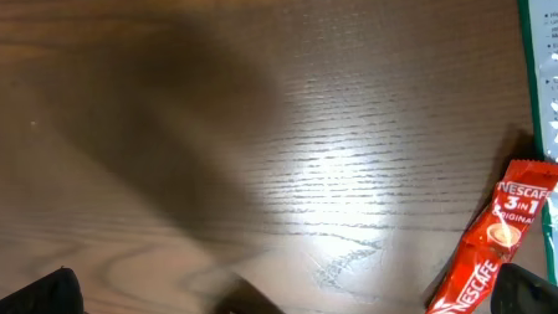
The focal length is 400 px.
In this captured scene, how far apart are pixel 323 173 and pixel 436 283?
11.7 cm

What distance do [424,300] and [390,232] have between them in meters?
0.065

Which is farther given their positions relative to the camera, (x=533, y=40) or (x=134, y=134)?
(x=134, y=134)

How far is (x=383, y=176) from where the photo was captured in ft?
0.882

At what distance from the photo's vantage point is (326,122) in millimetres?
264

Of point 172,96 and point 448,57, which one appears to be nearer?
point 448,57

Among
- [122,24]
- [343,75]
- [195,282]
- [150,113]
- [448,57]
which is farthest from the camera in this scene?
[195,282]

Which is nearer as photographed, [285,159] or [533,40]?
[533,40]

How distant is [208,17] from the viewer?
0.842ft

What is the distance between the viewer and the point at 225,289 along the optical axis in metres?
0.361

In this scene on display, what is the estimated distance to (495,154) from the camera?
241mm

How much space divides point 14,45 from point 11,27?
0.013m

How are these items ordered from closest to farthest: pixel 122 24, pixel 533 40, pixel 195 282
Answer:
pixel 533 40 → pixel 122 24 → pixel 195 282

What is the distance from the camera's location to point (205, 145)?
300mm

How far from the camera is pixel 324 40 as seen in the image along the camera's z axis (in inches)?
9.51

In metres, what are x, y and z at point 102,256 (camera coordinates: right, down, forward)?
(-0.172, 0.097, 0.393)

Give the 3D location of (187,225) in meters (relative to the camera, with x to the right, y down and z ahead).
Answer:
(-0.078, 0.058, 0.341)

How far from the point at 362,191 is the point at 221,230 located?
123 mm

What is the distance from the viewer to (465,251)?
268 millimetres

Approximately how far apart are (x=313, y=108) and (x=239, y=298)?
0.642 ft

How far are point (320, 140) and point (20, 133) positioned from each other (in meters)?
0.268

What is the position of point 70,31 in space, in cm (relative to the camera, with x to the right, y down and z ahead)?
(-15.2, -9.1, 29.2)

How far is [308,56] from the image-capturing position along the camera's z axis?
24.9 centimetres
